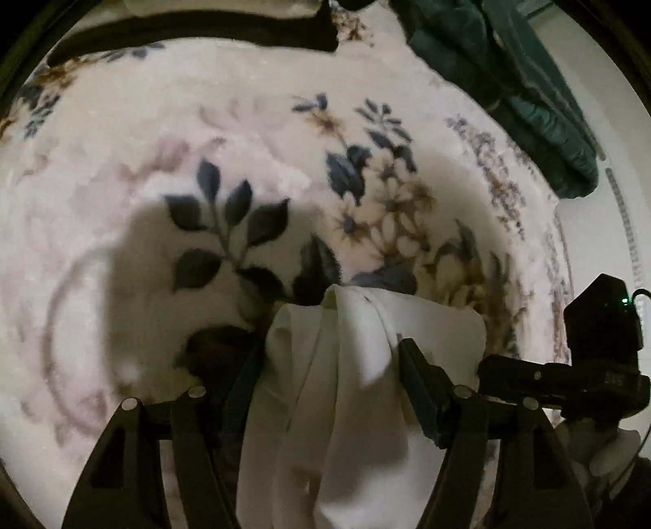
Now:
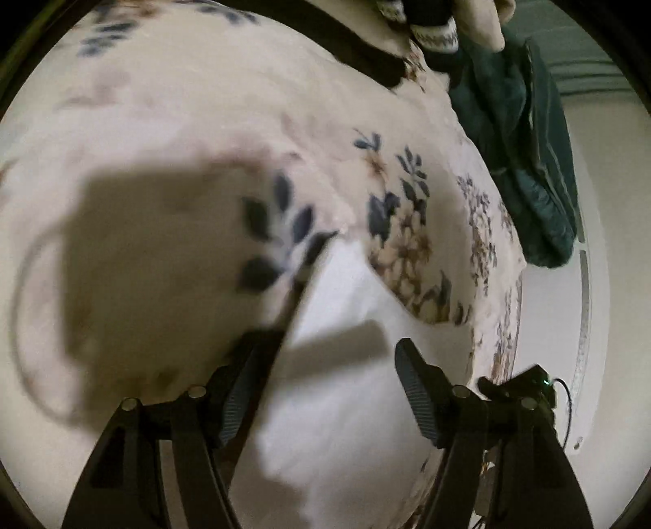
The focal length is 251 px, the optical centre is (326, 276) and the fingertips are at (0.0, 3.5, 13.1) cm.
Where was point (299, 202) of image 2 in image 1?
[229, 181]
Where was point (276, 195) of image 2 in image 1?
[201, 182]
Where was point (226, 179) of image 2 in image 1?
[146, 186]
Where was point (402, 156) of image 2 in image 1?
[362, 108]
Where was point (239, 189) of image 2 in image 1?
[160, 190]
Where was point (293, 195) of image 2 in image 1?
[221, 177]
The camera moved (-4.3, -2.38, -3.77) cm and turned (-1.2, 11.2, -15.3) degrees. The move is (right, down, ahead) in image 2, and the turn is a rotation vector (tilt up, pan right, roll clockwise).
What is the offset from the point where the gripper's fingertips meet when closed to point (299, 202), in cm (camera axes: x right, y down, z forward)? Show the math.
Same point in image 1: (229, 181)
Lens distortion: significant, but it mostly cancels in the depth
With the camera's turn undone = (229, 181) rotated by (1.2, -11.2, 15.3) degrees = (200, 134)
Parallax in x = 200 - 299 = -99 px
Pixels from centre = 200 - 326 = -126 px
Depth = (focal length × move right - pixels from centre × move ahead) / parallax = (251 × (-4.3) - (-126) × (-3.77)) / (-99) = (-1079.3 - 475.02) / (-99) = -1554.32 / (-99) = 15.7 cm
Right of the camera ≈ -1.8 cm
Down from the camera ≈ -4.9 cm
From the fingertips = (right, down, depth) - fingertips = (-1.8, -4.9, 15.7) - (0.0, 3.5, 13.1) = (-1.8, -8.4, 2.6) cm
Between the fingers? no
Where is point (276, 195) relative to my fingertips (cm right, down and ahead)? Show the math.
Same point in image 1: (201, 182)
Lens distortion: too large to triangulate
Depth by eye ≈ 13.9 cm
Right of the camera ≈ -2.9 cm
Down from the camera ≈ -4.8 cm
From the fingertips = (right, down, depth) - fingertips = (-2.9, -4.8, 13.9) - (0.0, 3.5, 13.1) = (-2.9, -8.3, 0.8) cm
Between the fingers? no
